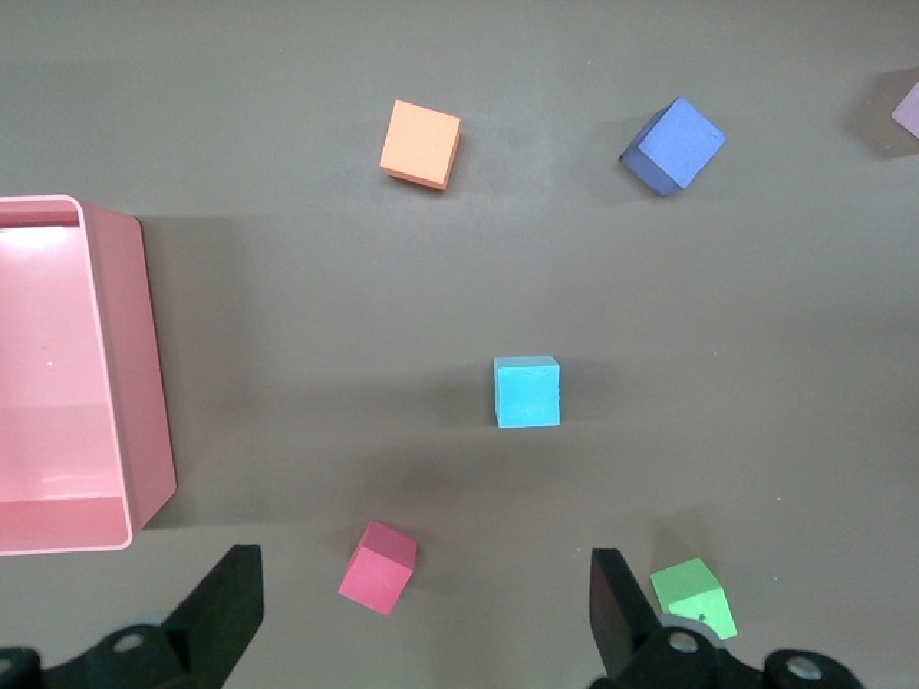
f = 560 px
Would a line sliding down from the top of the photo reach the pink-red cube located at (381, 566) before the blue block located at (678, 142)?
no

Would nudging the pink-red cube located at (381, 566) rightward in the camera's view give it more room from the blue block located at (678, 142)?
no

Working up from the photo's lower edge, would the blue block located at (678, 142) be met later than the pink-red cube located at (381, 566)?
yes

Which side of the blue block located at (678, 142), left or right in the camera view, faces away from the pink-red cube located at (381, 566)?
right

Scanning the photo from its left edge to its right, does the centre come after or before the pink bin located at (88, 470)?
after

Which side of centre would the pink bin located at (88, 470) appear on in a copy of this photo wrongly mirrored left-to-right once, left or right?
right

